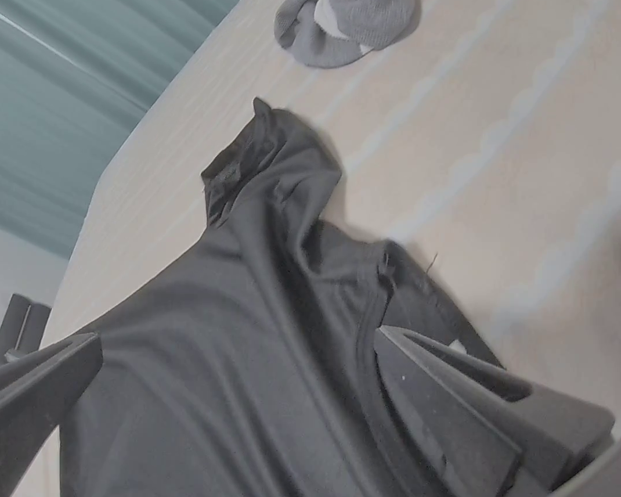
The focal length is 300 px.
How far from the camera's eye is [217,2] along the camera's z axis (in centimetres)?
104.3

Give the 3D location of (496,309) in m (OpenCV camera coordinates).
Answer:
(0.094, 0.033, 0.148)

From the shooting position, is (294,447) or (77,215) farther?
(77,215)

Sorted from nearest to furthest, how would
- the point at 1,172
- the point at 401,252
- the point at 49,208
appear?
the point at 401,252 < the point at 1,172 < the point at 49,208

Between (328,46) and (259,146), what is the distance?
14.6 cm

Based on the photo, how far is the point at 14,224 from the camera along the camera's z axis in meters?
1.606

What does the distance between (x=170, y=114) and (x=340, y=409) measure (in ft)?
2.732

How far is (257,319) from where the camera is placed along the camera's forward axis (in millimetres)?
236

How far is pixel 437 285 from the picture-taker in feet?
0.559

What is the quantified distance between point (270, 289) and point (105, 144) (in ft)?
5.793

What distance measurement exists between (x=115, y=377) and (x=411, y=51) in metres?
0.501

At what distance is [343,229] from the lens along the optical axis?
22.4 cm

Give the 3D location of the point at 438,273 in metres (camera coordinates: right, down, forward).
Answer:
(0.073, 0.016, 0.173)

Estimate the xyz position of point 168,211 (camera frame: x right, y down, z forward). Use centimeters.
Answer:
(-22.5, -5.4, 44.1)

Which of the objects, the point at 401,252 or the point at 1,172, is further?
the point at 1,172

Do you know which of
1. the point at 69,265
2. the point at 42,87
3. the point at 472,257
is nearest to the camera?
the point at 472,257

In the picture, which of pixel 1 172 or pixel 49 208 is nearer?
pixel 1 172

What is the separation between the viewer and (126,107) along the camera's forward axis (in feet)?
4.214

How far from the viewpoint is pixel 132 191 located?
64.7 centimetres

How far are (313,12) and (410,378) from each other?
385 mm

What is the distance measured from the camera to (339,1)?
0.246m

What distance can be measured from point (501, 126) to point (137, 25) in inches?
61.00

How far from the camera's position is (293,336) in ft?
0.649
